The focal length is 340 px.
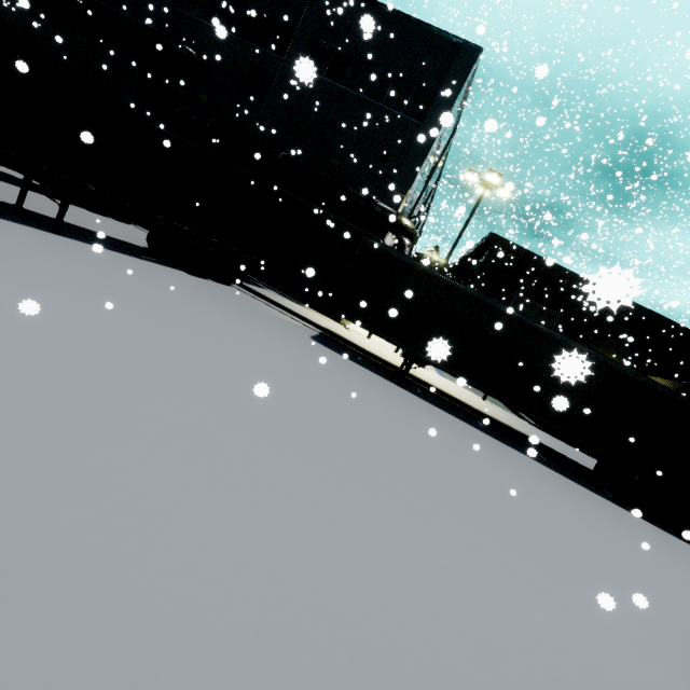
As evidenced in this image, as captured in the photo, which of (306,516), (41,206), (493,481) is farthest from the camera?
(41,206)

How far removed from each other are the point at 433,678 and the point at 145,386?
13.0 ft

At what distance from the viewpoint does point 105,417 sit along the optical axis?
332 cm

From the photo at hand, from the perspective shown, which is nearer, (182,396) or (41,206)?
(182,396)

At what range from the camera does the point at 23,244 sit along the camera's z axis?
6770 millimetres

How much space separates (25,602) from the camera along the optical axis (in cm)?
176

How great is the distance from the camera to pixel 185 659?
1862mm

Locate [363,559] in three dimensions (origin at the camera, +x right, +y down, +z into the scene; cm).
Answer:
(18, 200, 322)

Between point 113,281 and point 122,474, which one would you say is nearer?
point 122,474

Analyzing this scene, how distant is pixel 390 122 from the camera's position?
17641mm

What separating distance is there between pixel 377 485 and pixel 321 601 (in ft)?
7.09

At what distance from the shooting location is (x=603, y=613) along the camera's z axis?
444 centimetres

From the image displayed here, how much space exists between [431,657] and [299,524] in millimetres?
1424

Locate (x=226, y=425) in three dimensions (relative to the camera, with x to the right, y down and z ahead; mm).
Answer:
(-1449, 986, 4234)

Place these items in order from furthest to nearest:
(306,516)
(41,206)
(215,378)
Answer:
(41,206)
(215,378)
(306,516)

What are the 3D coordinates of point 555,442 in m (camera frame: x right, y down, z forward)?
(10.11, 4.68, 16.55)

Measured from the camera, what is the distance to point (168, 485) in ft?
9.56

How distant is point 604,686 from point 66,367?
20.4 feet

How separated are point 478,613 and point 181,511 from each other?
2.91 m

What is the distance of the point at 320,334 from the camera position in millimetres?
14062

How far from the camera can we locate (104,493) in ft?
8.38

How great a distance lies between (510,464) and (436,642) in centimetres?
772

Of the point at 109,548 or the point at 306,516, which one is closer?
the point at 109,548
